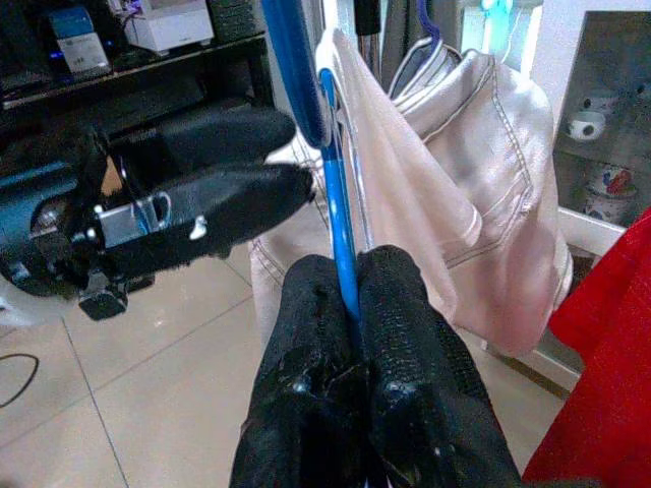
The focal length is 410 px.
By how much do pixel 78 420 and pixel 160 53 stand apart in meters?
1.048

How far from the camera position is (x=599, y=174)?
0.752 metres

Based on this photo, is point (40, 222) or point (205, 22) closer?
point (40, 222)

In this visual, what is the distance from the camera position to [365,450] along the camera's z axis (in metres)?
0.062

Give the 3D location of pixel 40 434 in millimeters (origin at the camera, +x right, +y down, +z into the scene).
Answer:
(-700, 478, 995)

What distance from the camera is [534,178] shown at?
35.6 cm

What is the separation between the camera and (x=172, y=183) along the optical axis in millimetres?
125

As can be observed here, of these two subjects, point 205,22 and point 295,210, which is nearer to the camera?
point 295,210

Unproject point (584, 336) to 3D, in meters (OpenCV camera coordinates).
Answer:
(0.269, 0.100, 0.421)

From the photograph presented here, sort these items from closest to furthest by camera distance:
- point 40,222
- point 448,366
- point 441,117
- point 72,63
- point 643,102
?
1. point 448,366
2. point 40,222
3. point 441,117
4. point 643,102
5. point 72,63

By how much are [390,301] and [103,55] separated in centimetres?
145.4

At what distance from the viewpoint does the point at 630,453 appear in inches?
13.10

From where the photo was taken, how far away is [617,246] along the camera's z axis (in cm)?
36.9

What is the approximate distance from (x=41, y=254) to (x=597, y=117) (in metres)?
0.797

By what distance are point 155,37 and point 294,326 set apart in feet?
4.440

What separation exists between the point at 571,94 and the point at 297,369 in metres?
0.747

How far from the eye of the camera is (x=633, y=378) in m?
0.325

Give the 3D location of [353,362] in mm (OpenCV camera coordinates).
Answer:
(5, 20, 67)

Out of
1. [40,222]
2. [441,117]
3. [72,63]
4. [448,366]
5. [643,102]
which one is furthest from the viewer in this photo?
[72,63]

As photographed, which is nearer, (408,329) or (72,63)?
(408,329)

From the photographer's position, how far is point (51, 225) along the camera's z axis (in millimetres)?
117

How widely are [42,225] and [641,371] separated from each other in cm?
40.0

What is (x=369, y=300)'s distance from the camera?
2.89 inches
